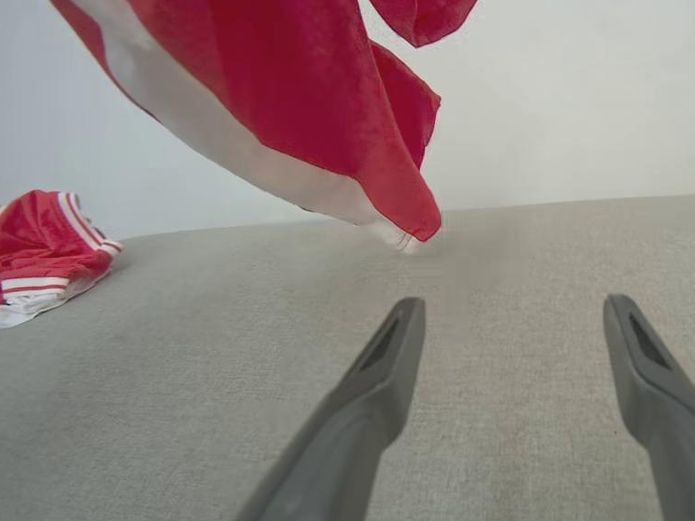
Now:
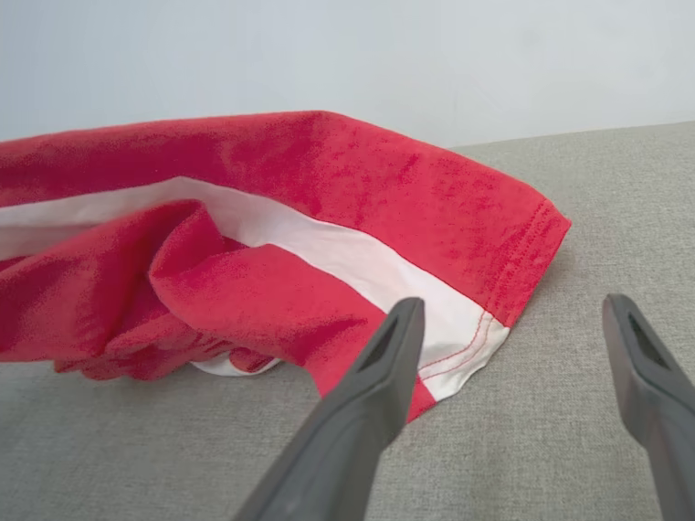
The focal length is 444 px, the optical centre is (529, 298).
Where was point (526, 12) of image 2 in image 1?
[561, 89]
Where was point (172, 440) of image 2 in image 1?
[246, 462]
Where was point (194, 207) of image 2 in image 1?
moved
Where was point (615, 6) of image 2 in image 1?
[641, 87]
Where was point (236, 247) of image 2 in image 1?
moved
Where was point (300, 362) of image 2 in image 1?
hidden
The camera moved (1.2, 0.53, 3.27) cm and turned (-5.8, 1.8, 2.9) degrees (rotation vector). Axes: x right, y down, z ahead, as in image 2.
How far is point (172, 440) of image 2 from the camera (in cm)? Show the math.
In image 1: (246, 462)
Lens distortion: too large to triangulate
Depth by eye ≈ 19.4 cm
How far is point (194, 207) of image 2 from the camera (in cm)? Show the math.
In image 1: it moved, so can't triangulate
Depth by eye ≈ 20.2 cm
